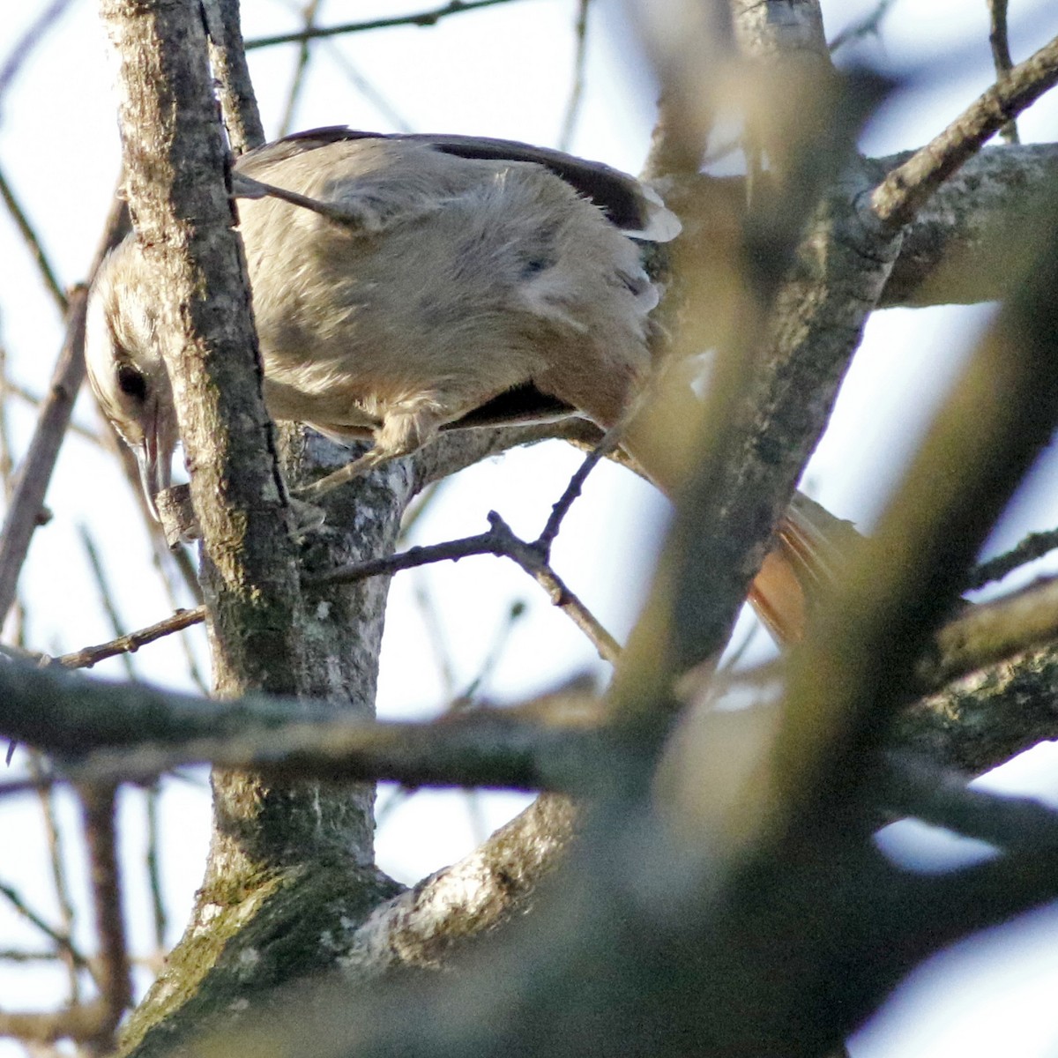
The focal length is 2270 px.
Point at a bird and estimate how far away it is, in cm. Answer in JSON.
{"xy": [428, 306], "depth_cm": 40.7}
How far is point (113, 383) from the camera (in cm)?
44.4
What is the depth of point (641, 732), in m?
0.229
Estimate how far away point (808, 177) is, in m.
0.227
